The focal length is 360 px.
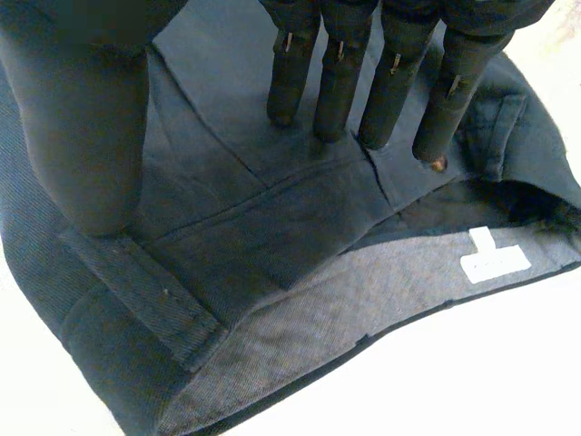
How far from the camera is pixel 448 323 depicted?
0.703 ft

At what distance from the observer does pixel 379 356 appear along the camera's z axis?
0.192 metres
